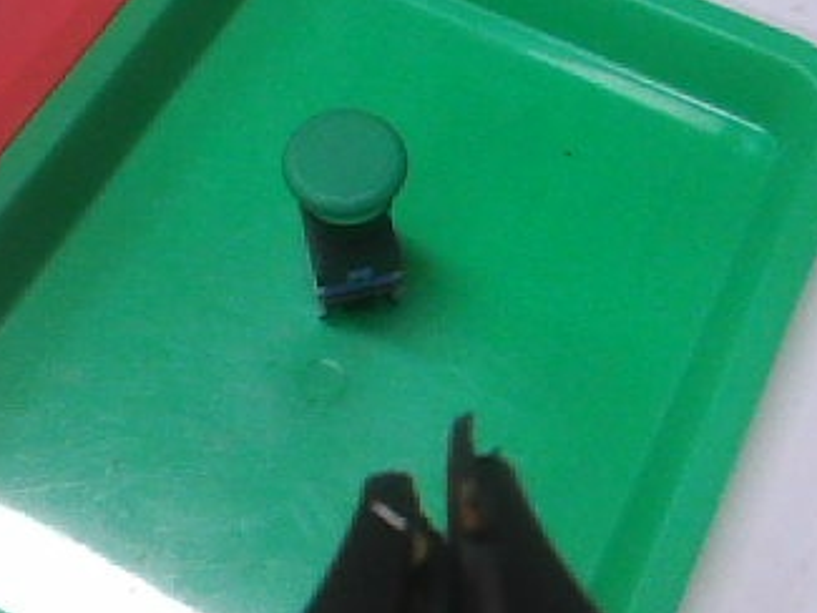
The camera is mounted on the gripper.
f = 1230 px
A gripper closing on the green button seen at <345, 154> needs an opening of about 3.6 centimeters.
